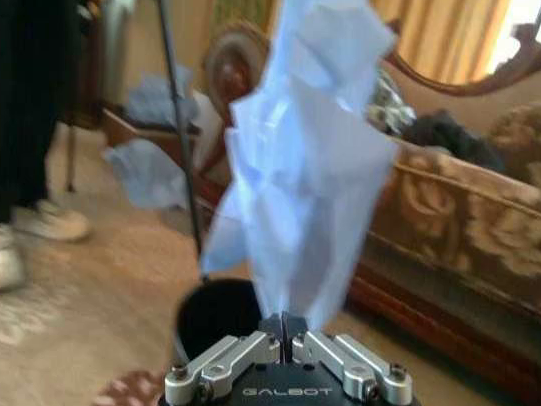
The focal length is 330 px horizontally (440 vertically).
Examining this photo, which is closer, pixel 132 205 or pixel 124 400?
pixel 124 400

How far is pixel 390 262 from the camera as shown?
964mm

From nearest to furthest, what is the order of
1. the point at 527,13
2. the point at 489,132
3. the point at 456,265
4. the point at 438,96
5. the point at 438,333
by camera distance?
the point at 456,265 < the point at 438,333 < the point at 489,132 < the point at 438,96 < the point at 527,13

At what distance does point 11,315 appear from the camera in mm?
666

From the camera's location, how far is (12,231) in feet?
2.570

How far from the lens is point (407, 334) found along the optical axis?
110.2cm

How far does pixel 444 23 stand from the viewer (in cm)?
224.1

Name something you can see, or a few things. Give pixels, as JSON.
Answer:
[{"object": "bag", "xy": [302, 165]}]

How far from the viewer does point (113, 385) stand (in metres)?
0.610

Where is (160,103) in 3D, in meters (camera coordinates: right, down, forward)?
(-0.557, -0.375, 1.640)

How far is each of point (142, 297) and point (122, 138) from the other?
886mm

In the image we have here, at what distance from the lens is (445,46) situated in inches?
88.26

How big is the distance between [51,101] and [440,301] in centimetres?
113.0

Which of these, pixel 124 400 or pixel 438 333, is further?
pixel 438 333

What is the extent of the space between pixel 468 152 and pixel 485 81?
1.962 ft

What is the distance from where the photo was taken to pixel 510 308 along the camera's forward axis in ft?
2.616

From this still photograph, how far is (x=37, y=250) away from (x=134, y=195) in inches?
21.21

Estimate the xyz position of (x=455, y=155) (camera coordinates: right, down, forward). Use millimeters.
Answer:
(716, -137, 1288)
